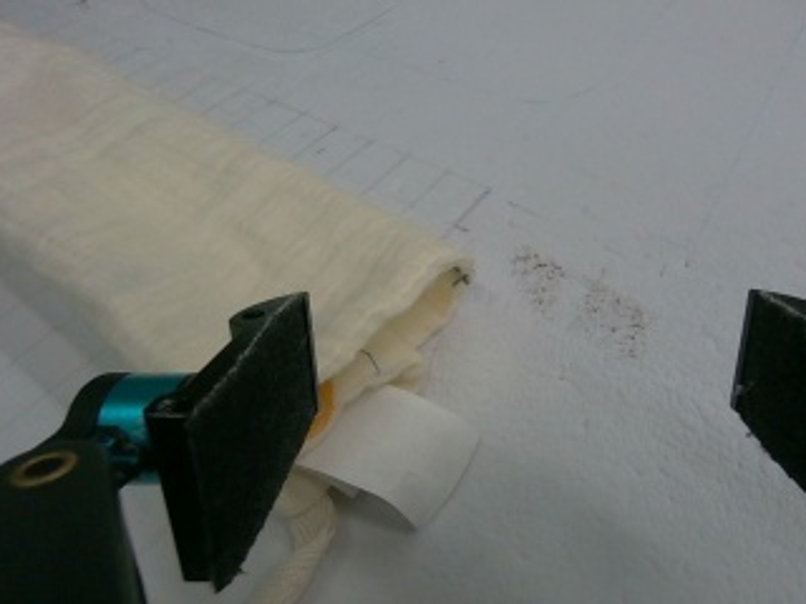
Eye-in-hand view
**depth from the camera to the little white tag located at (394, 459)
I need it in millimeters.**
Looks like 138 mm.

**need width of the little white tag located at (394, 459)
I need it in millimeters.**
I'd say 36 mm.

